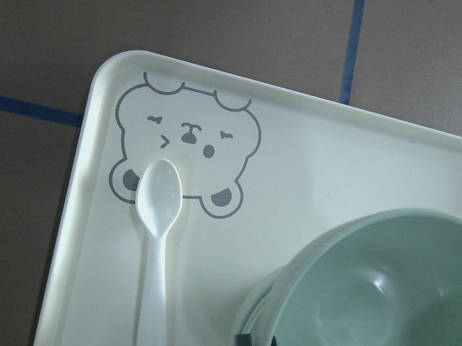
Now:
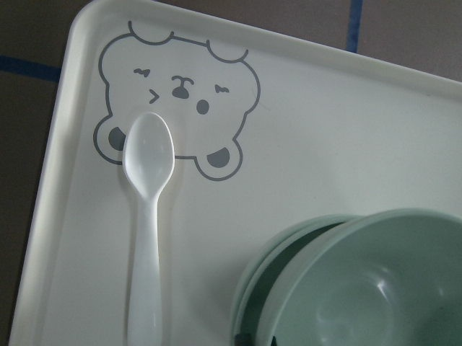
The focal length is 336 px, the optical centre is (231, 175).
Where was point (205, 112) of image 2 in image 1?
[210, 156]
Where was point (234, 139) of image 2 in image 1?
[236, 180]
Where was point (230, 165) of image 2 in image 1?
[232, 204]
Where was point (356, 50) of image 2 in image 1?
[348, 99]
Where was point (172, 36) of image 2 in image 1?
[183, 86]
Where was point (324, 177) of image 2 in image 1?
[316, 216]
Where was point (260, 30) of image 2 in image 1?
[262, 82]
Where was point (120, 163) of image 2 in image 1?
[132, 202]
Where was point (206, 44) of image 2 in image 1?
[214, 94]
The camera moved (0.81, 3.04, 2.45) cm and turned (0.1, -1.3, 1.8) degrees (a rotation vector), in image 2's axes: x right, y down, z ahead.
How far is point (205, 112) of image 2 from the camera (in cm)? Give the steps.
In image 1: (210, 156)
Lens distortion: small
With the camera's turn undone = (210, 156) rotated by (-0.1, 1.3, -1.8) degrees = (217, 157)
Shift in y = 157 - 112 = 45 px
Pixels from centre = 157 - 175 = -18 px
Depth = (focal length * move down - pixels from centre * move ahead) / shift = (336 * 3.04 - (-18) * 2.45) / 45 = (1021.44 - (-44.1)) / 45 = 1065.54 / 45 = 23.7 cm
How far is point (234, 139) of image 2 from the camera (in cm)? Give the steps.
In image 1: (236, 180)
Lens distortion: small
With the camera's turn undone = (236, 180) rotated by (-0.1, 1.3, -1.8) degrees = (244, 180)
Shift in y = 180 - 139 = 41 px
Pixels from centre = 180 - 175 = 5 px
Depth = (focal length * move down - pixels from centre * move ahead) / shift = (336 * 3.04 - 5 * 2.45) / 41 = (1021.44 - 12.25) / 41 = 1009.19 / 41 = 24.6 cm
